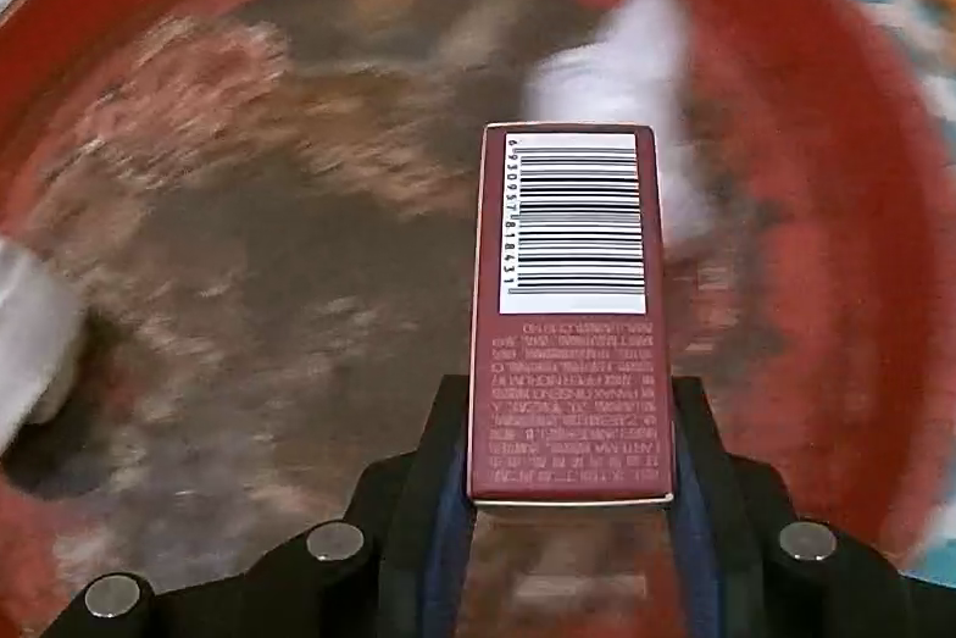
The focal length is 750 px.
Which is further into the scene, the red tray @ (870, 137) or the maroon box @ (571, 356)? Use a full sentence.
Between the red tray @ (870, 137) and the maroon box @ (571, 356), the object deeper in the scene is the red tray.

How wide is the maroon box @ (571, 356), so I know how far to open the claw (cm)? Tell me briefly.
The maroon box @ (571, 356) has a width of 3 cm.

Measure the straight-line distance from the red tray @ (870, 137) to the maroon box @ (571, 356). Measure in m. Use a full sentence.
The straight-line distance between the red tray @ (870, 137) and the maroon box @ (571, 356) is 0.13 m.

